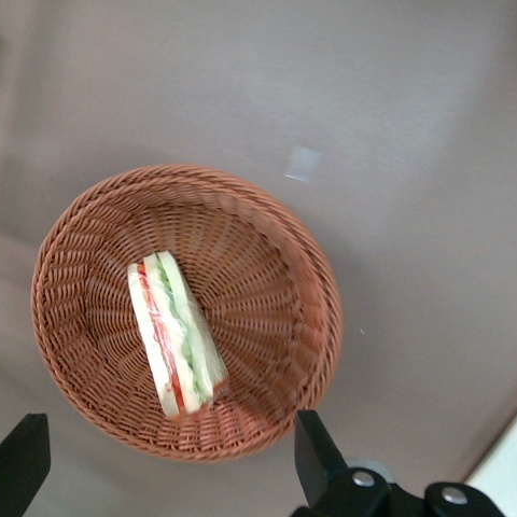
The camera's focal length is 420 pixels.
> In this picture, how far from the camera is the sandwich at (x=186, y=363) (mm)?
Roughly 340 millimeters.
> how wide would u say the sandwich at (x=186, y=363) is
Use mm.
Just about 59 millimeters.
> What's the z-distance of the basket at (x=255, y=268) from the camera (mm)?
Maybe 407 millimeters.
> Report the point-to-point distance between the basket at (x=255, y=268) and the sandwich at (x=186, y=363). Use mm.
About 120 millimeters.
